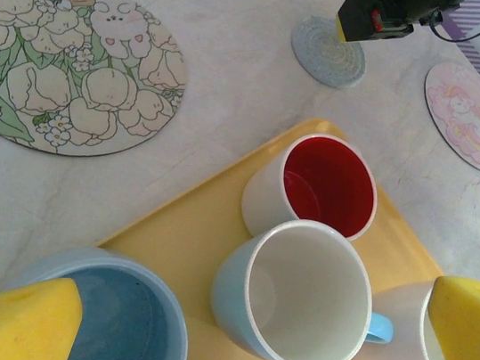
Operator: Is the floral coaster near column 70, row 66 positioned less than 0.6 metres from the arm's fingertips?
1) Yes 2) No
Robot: 1) Yes
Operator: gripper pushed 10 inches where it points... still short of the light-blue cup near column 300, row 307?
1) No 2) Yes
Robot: 1) No
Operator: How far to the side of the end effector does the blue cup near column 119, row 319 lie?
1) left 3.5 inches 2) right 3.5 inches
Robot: 1) left 3.5 inches
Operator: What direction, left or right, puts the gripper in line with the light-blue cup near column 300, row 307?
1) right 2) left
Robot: 1) right
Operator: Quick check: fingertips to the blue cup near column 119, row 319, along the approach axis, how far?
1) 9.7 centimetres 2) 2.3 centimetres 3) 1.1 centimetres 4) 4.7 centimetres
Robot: 1) 9.7 centimetres
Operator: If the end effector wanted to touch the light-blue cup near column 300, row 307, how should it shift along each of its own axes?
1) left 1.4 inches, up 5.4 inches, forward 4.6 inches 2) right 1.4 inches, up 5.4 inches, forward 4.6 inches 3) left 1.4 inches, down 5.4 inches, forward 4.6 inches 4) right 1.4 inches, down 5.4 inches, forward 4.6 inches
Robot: 4) right 1.4 inches, down 5.4 inches, forward 4.6 inches
